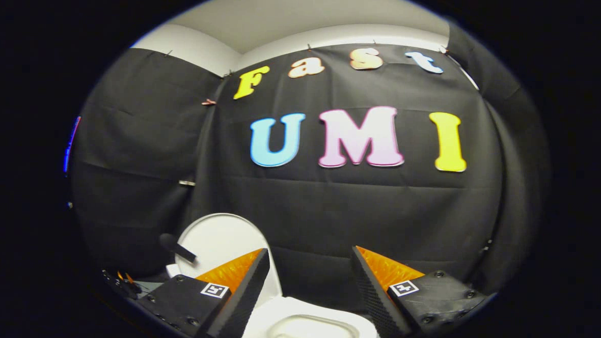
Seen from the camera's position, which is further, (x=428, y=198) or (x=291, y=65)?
(x=291, y=65)

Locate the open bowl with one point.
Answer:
(309, 334)

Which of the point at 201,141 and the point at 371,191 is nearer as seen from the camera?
the point at 371,191

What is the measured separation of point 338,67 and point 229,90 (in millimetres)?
1028

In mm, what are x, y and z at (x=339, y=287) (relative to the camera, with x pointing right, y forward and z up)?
(169, 562, -620)

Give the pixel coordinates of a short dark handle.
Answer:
(178,247)

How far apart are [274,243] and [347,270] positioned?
392mm

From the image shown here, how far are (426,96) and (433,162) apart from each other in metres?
0.417

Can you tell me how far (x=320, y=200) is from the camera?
0.717 meters

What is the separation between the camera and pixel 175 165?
3.233 ft

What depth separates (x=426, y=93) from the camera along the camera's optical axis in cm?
60.2

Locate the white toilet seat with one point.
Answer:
(307, 309)

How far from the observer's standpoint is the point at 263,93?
3.588 ft

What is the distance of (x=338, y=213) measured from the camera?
665 millimetres

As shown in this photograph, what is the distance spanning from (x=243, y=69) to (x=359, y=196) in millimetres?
1711

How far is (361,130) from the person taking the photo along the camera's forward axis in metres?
0.714

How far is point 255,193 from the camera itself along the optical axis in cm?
88.6

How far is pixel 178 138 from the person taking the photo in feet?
3.300

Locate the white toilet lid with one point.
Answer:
[220,241]

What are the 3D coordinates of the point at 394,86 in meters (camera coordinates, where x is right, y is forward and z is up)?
(0.488, 0.692, 0.523)

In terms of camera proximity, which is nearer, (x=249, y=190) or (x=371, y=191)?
(x=371, y=191)
